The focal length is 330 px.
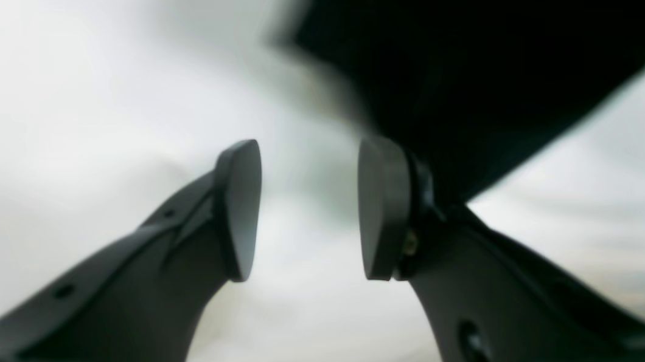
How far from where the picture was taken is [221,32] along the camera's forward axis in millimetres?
177

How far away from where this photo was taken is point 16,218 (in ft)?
0.57

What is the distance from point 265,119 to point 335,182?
0.05m

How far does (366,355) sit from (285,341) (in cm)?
4.5

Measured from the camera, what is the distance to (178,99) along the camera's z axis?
17.6 centimetres

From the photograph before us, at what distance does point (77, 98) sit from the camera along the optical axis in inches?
6.84

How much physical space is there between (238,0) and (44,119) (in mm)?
123

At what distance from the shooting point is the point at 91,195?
0.17 meters

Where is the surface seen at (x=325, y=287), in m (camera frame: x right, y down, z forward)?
(0.002, 0.058, 0.180)

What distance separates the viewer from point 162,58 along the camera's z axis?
0.575 feet

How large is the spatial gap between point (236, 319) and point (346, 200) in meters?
0.09

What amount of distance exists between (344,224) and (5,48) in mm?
205

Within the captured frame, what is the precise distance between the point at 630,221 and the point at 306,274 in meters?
0.20

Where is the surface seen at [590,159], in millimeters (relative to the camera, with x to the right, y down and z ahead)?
(157, -13, 194)

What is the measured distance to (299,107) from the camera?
0.586 feet

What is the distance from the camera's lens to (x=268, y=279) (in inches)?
7.05

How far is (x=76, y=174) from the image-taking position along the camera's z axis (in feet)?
0.57

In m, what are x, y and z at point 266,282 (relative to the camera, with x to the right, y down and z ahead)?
(-0.031, 0.055, 0.179)
